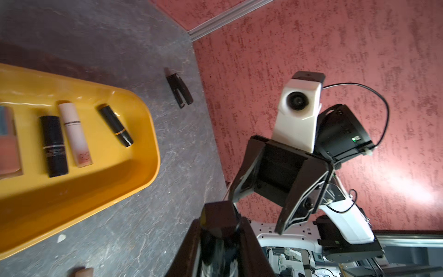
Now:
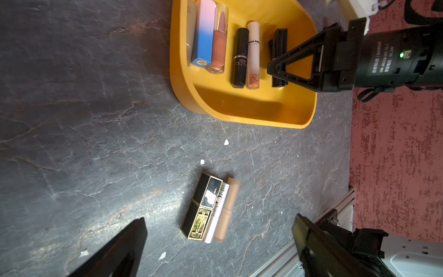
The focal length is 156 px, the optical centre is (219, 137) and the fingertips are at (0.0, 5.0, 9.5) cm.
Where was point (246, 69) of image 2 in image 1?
[64, 156]
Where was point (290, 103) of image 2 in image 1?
[141, 157]
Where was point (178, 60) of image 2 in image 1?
out of view
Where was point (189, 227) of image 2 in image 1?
out of view
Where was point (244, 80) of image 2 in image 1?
[65, 168]
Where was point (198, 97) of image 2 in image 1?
out of view
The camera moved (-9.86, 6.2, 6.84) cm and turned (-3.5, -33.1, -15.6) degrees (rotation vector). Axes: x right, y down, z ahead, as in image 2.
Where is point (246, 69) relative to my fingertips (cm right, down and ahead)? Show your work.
Same point in image 1: (64, 156)
Lens distortion: small
Corrected for the turn = (64, 156) rotated by (3.5, 33.1, 15.6) degrees = (187, 122)
Parallax in x = 187 − 246 = -59 px
Pixels from centre = 187 − 219 = -32 px
Depth = (focal length × move right − pixels from centre × move ahead) / parallax = (156 × (-9.86) − (-32) × 6.84) / (-59) = (-1538.16 − (-218.88)) / (-59) = -1319.28 / (-59) = 22.4 cm
Right of the camera ≈ 3.8 cm
Down from the camera ≈ -9.2 cm
From the fingertips = (right, down, depth) − fingertips = (3.8, -9.2, 22.4) − (0.0, 5.0, 9.5) = (3.8, -14.2, 12.9) cm
Between the fingers? no
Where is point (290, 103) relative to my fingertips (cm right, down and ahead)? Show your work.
Same point in image 1: (141, 157)
Lens distortion: small
Corrected for the turn = (141, 157) rotated by (3.5, 33.1, 15.6) degrees = (235, 138)
Parallax in x = 235 − 290 = -55 px
Pixels from centre = 235 − 219 = 16 px
Depth = (focal length × move right − pixels from centre × move ahead) / parallax = (156 × (-9.86) − 16 × 6.84) / (-55) = (-1538.16 − 109.44) / (-55) = -1647.6 / (-55) = 30.0 cm
Right of the camera ≈ 13.6 cm
Down from the camera ≈ -6.1 cm
From the fingertips = (right, down, depth) − fingertips = (13.6, -6.1, 30.0) − (0.0, 5.0, 9.5) = (13.6, -11.1, 20.5) cm
Between the fingers? no
